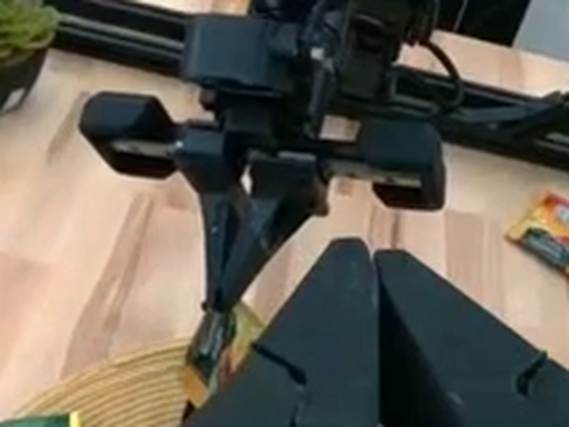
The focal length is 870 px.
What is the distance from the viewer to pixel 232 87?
41.6 centimetres

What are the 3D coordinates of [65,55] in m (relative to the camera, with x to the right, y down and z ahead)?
(-0.185, -0.135, 0.733)

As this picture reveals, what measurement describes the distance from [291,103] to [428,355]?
0.36m

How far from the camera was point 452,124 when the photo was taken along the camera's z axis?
74.1 centimetres

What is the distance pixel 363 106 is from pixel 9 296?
13.38 inches

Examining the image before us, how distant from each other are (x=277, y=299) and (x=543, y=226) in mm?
235

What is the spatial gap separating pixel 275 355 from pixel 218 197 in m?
0.36

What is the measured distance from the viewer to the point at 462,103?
0.78 m

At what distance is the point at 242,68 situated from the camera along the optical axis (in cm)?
39.7

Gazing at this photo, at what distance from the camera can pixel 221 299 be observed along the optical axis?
42.6 cm

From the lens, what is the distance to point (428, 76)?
79.3 cm

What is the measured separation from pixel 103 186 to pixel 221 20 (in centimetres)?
26.4

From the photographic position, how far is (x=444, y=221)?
676mm

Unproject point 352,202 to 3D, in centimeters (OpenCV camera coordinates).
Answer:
(5.3, -1.0, 66.9)

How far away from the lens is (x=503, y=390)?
7.0 cm

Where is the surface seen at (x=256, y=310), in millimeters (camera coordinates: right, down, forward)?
(-18, 62, 581)

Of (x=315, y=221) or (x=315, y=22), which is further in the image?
(x=315, y=221)

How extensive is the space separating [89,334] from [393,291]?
0.47 metres

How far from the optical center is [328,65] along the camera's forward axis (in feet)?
1.48
